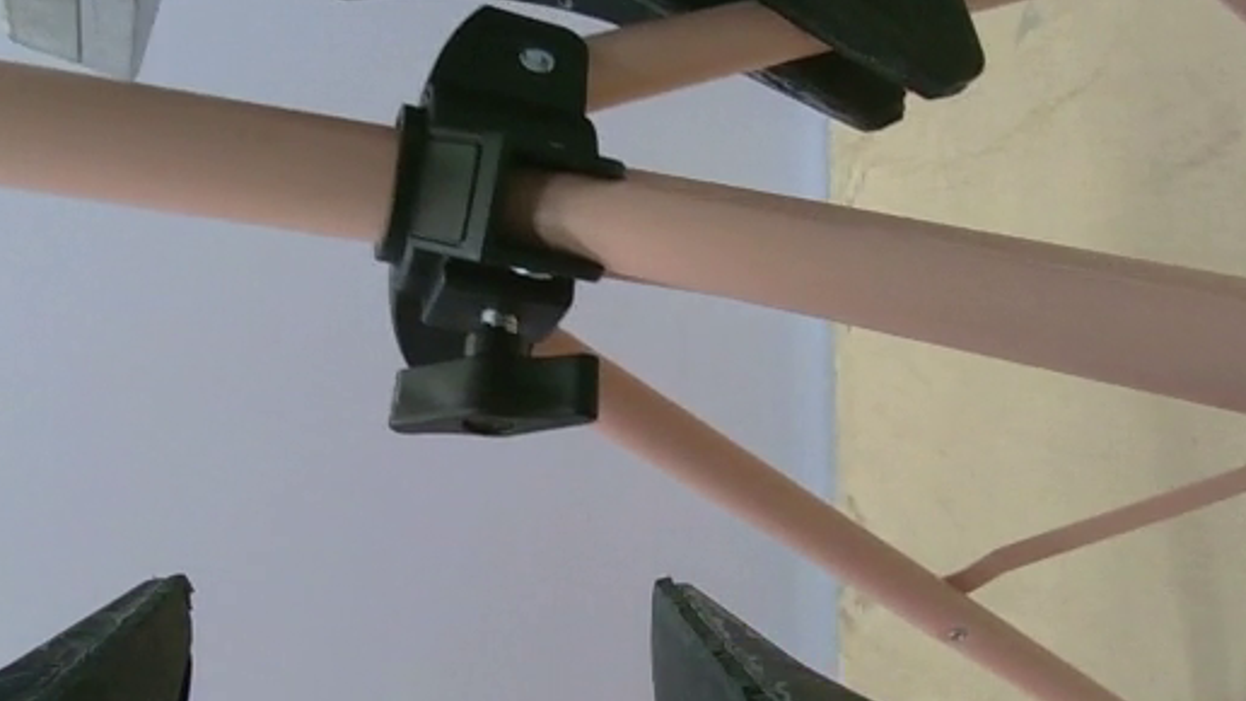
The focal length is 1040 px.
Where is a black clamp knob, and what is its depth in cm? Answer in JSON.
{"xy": [498, 126], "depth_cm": 14.7}
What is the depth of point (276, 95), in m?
0.636
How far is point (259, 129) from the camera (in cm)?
15.2
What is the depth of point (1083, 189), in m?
0.425
